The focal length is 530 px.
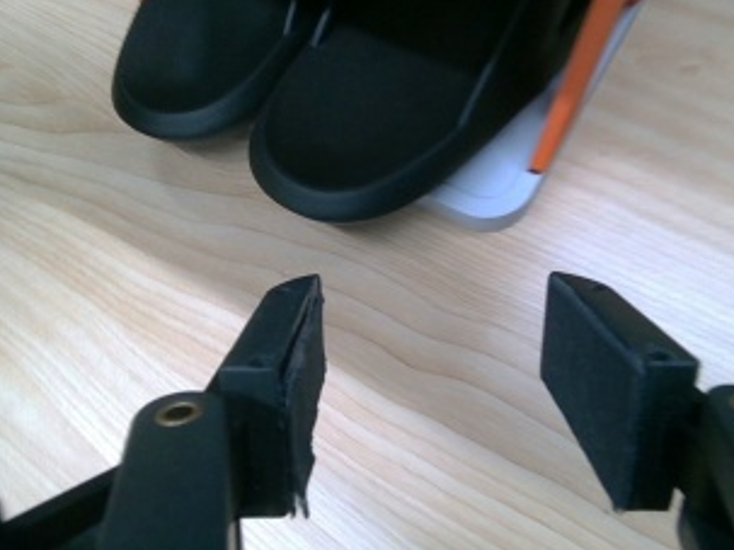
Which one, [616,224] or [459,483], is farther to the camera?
[616,224]

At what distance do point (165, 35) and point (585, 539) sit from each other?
0.289 metres

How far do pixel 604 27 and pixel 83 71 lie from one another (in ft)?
0.920

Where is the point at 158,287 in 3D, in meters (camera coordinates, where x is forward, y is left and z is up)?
(0.249, 0.096, -0.006)

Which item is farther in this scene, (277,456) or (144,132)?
(144,132)

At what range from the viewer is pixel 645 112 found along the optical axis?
0.238 metres

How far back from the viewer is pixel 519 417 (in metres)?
0.199

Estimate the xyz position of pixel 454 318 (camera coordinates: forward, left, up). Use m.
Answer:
(0.218, -0.037, -0.018)

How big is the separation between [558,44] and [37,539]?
249 millimetres

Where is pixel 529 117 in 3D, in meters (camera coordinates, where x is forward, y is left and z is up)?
(0.242, -0.076, 0.074)

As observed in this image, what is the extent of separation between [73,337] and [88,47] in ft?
0.594

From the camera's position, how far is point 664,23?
0.255m

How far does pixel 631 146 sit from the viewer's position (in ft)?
0.765

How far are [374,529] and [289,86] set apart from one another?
0.192 m

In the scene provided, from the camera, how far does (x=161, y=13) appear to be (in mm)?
273

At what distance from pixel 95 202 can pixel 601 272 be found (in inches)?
9.67

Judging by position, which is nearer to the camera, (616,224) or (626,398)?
(626,398)

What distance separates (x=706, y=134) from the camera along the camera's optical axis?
0.229m

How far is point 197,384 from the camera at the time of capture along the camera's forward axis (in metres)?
0.228

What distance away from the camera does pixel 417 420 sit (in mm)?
206

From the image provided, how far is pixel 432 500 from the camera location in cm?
19.4

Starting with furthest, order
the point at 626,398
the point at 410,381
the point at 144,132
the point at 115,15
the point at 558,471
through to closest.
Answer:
the point at 115,15
the point at 144,132
the point at 410,381
the point at 558,471
the point at 626,398

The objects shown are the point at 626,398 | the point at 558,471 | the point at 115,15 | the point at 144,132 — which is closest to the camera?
the point at 626,398
